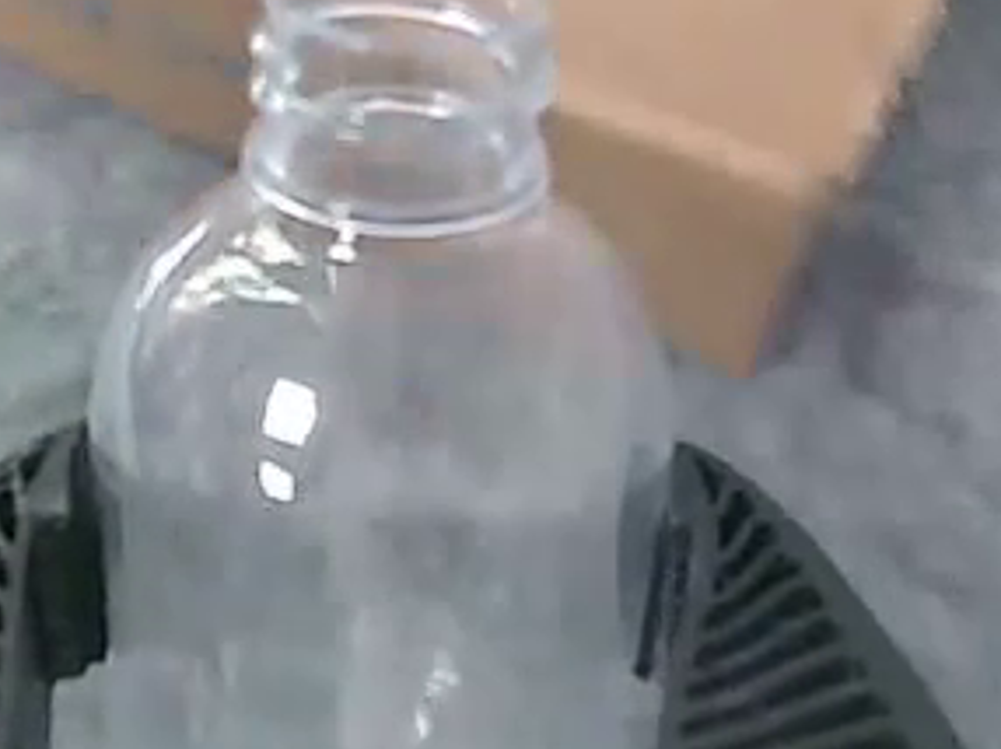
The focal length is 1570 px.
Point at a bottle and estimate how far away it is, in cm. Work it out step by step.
Pixel: (379, 418)
Opposite edges: (109, 498), (647, 504)
Apparent span = √((647 − 109)² + (504 − 498)²) = 538 px
Real span ≈ 4.2 cm
Depth = focal length × real span / apparent span = 1570 × 4.2 / 538 = 12.3 cm
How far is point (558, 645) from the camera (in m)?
0.126
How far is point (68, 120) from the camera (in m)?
0.284
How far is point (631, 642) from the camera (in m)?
0.127
